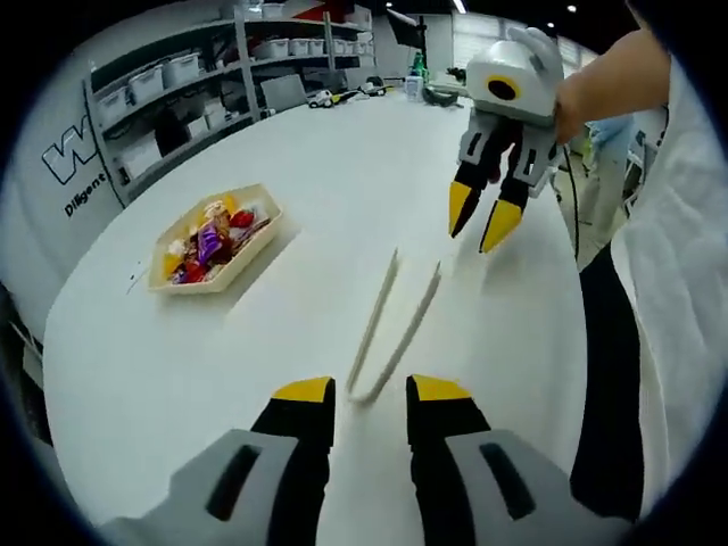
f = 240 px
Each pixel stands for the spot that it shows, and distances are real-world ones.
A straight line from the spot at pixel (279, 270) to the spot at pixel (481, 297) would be 8.0 in long.
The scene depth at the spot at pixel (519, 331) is 6.9 in.
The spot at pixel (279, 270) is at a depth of 9.5 in.
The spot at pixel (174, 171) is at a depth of 24.9 in.
